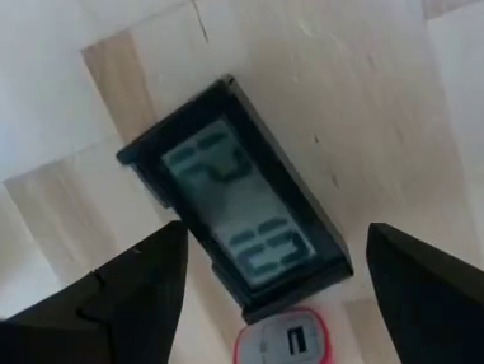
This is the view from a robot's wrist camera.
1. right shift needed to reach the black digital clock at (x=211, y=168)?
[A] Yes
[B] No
B
